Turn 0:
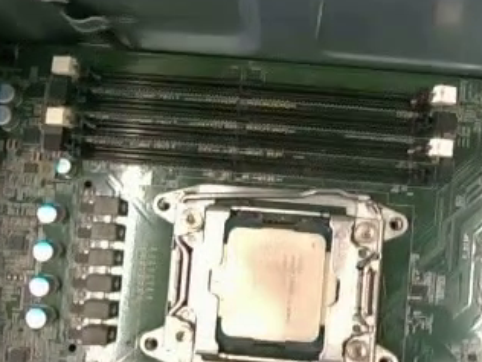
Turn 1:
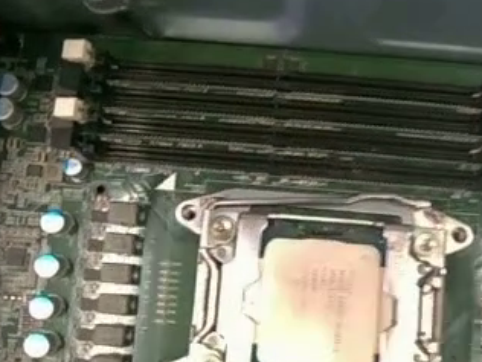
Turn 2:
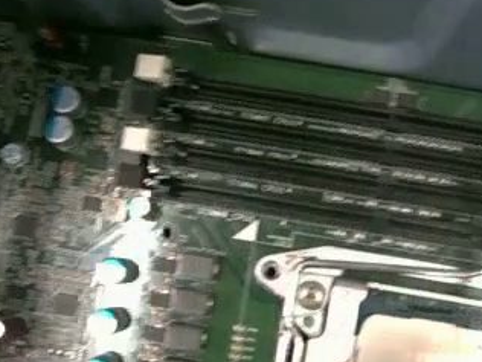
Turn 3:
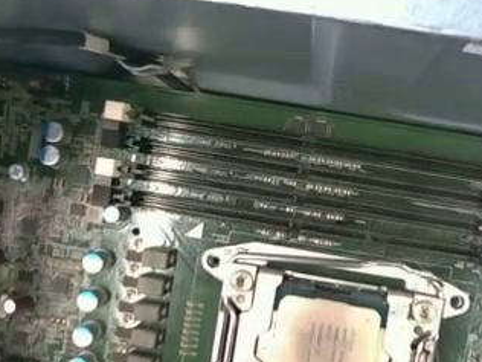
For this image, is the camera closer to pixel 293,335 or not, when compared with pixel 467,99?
No.
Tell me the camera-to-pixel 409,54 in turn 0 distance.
Around 0.241 m.
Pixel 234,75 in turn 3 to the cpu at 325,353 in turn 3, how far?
Around 0.107 m.
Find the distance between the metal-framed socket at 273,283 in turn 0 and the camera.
Around 0.237 m.
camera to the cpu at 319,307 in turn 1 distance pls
Around 0.199 m.
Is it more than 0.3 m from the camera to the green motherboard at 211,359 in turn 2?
No.
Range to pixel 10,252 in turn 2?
Around 0.187 m.
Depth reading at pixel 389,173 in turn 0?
Around 0.244 m.
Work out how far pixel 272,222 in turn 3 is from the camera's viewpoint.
Around 0.234 m.
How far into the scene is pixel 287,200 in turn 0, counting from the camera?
Around 0.248 m.
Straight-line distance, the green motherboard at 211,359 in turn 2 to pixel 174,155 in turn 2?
Around 0.061 m.
